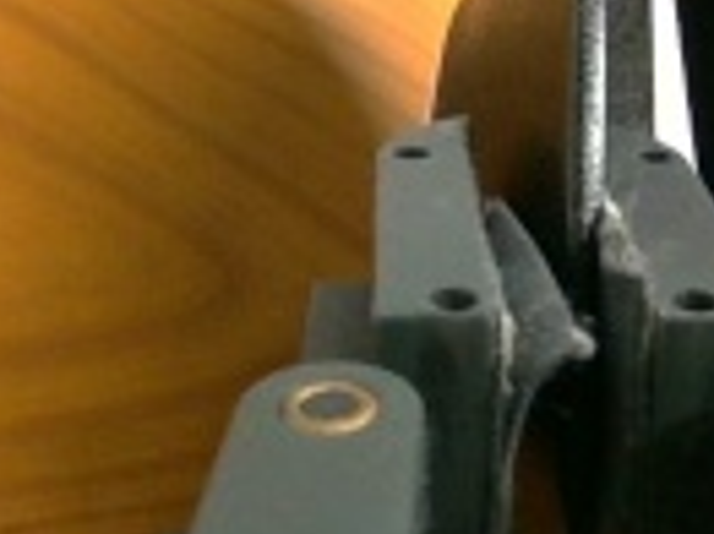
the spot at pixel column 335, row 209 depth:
24.4 centimeters
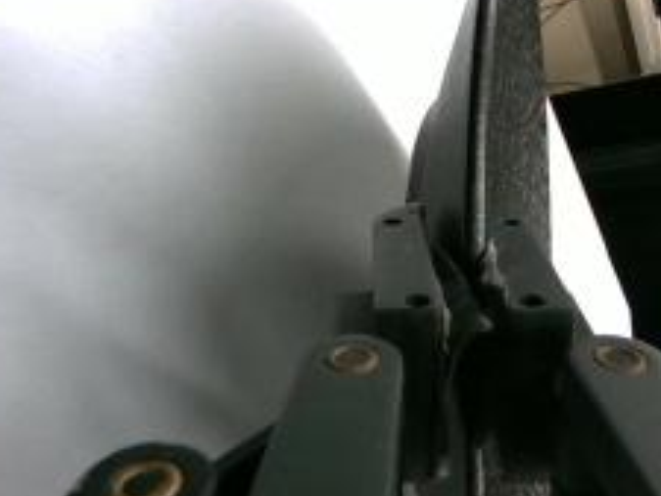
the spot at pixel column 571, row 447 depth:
7.4 centimeters
